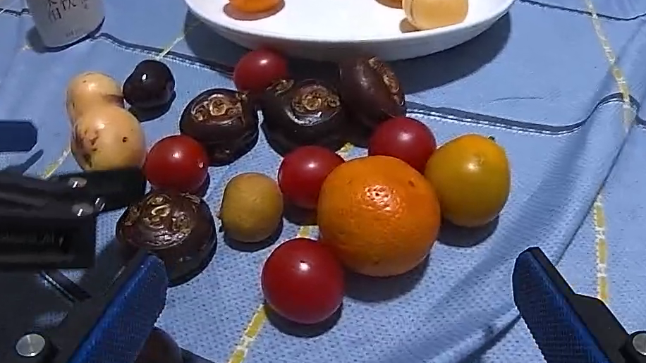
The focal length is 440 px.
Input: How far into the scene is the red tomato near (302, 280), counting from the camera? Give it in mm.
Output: 140 mm.
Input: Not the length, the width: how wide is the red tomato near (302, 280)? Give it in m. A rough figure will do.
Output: 0.03 m.
